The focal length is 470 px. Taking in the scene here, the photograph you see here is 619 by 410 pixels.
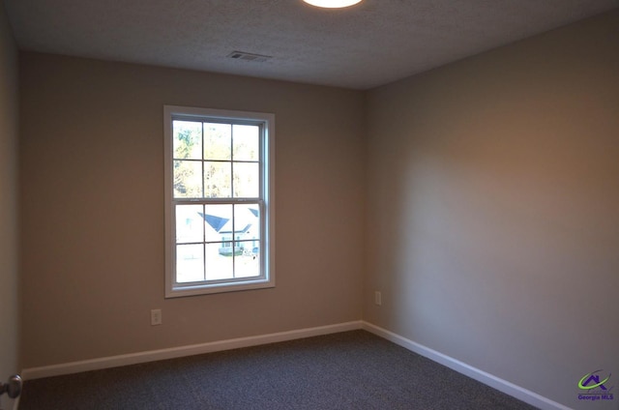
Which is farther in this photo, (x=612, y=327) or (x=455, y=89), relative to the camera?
(x=455, y=89)

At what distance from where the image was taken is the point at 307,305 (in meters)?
4.50

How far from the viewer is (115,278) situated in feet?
12.2

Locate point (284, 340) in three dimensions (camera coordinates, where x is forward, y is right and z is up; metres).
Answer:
(4.36, -0.23, -1.27)

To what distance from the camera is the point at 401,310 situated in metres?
4.27

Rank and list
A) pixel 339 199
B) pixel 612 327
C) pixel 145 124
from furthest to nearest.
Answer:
pixel 339 199, pixel 145 124, pixel 612 327

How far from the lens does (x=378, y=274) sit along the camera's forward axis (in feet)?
15.0

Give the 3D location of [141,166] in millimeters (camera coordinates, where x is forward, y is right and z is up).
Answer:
(3785, -1361, 310)

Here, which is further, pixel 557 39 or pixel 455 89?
pixel 455 89

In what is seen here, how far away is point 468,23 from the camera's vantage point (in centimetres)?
282

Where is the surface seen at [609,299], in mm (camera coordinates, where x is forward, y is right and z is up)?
(2648, 1704, -535)

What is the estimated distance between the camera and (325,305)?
4586mm

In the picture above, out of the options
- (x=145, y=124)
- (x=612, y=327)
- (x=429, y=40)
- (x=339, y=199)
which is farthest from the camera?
(x=339, y=199)

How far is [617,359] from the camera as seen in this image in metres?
2.61

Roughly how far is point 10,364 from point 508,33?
3.62m

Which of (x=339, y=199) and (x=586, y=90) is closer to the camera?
(x=586, y=90)

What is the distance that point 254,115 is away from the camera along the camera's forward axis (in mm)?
4195

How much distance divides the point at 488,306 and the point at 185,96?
2.92 m

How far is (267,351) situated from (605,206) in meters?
2.80

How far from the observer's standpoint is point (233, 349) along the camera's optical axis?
412cm

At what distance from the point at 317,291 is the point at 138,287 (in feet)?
5.44

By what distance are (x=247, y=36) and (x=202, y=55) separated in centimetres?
60

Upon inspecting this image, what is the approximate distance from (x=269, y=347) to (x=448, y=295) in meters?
1.63
